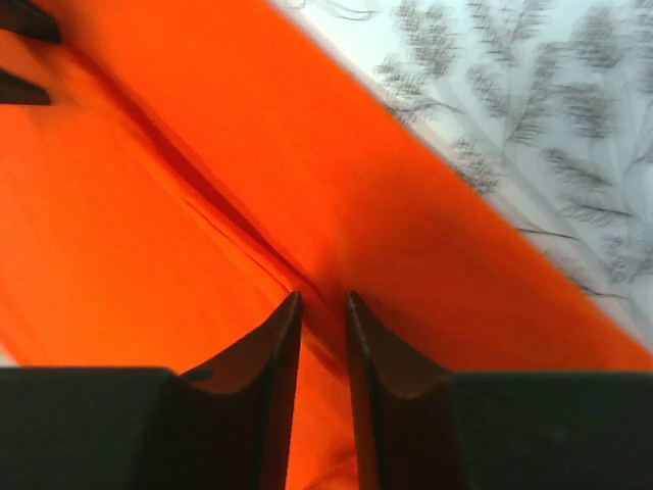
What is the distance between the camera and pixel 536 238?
11.7cm

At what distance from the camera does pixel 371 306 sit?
0.483 feet

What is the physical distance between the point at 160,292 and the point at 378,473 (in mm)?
170

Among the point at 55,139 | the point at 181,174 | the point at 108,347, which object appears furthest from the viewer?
the point at 108,347

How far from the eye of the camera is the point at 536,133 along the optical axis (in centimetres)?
11.1

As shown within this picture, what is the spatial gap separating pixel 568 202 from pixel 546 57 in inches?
1.55

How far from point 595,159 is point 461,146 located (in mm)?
35

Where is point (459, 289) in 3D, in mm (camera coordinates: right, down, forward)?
(43, 13, 131)

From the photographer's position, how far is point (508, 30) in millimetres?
108

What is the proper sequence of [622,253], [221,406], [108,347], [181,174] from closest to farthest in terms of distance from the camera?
1. [221,406]
2. [622,253]
3. [181,174]
4. [108,347]

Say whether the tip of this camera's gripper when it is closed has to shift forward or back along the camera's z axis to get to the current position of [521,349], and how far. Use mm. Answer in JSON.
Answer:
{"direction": "back", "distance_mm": 24}

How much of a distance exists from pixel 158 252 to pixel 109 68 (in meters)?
0.086

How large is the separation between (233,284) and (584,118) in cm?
14.3

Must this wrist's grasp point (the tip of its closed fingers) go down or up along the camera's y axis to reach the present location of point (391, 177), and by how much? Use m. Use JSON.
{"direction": "up", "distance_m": 0.043}

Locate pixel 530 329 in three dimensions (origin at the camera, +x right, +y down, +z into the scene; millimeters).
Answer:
(63, 25, 123)

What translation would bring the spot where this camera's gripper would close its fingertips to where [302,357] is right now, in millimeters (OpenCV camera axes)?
(-9, 26, 19)

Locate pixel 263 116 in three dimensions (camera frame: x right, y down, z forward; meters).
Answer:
(-0.024, -0.050, 0.150)

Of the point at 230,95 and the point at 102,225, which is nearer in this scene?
the point at 230,95

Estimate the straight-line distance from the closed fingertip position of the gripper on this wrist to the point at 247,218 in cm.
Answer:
4.7

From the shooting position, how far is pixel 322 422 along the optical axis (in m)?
0.176

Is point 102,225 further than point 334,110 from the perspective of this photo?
Yes

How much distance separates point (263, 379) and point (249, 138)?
10.8cm

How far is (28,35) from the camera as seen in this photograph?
17.9 centimetres

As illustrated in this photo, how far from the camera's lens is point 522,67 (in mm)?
108

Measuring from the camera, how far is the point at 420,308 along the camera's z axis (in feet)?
0.456

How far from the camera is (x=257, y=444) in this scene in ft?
0.202
